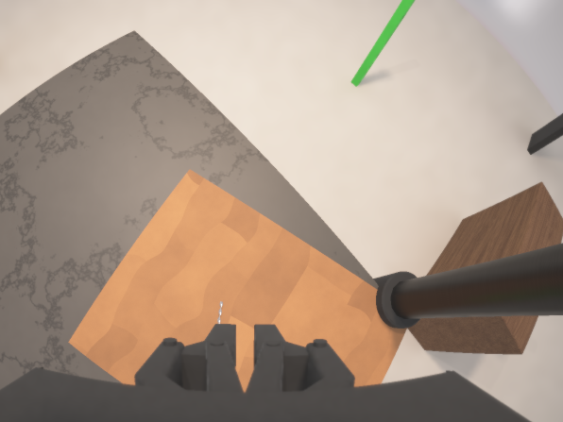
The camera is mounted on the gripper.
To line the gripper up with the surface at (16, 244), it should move 13.7 inches to the left and 1.1 inches up.
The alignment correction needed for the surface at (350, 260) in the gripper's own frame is 6.3 inches to the right and 0.2 inches up.
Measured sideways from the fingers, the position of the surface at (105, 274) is 7.6 inches to the left.
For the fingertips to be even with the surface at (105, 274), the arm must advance 11.0 inches.
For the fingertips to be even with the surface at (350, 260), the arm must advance 13.3 inches.
